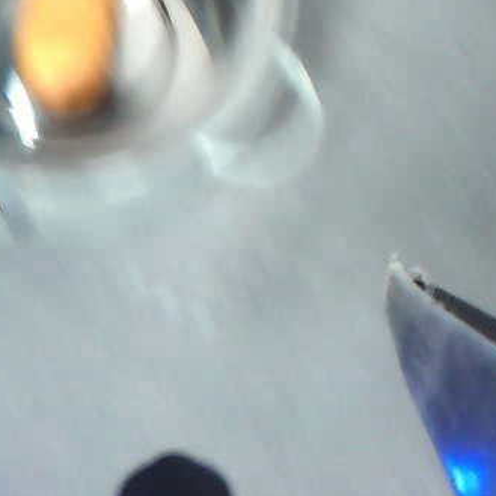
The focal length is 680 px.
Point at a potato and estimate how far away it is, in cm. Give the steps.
Pixel: (67, 33)
Edges: (14, 30), (118, 30)
Apparent size = 118 - 14 = 104 px
Physical size ≈ 6.0 cm
Depth = focal length × physical size / apparent size = 680 × 6.0 / 104 = 39.2 cm
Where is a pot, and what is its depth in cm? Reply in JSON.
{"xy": [184, 92], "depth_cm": 43.3}
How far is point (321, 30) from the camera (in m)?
0.489
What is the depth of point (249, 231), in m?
0.453
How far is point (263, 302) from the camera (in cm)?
44.3
